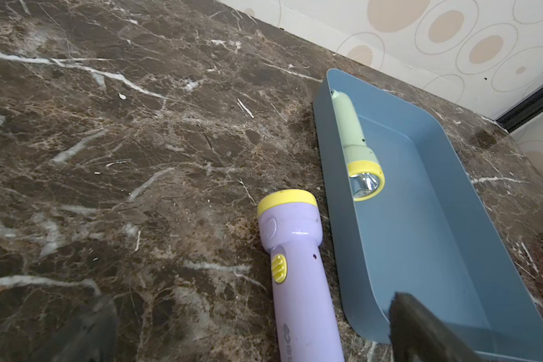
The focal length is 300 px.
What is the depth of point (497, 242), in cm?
29.6
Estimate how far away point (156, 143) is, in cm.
23.9
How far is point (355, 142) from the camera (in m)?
0.290
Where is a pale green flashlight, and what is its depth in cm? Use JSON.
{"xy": [360, 159], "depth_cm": 27.2}
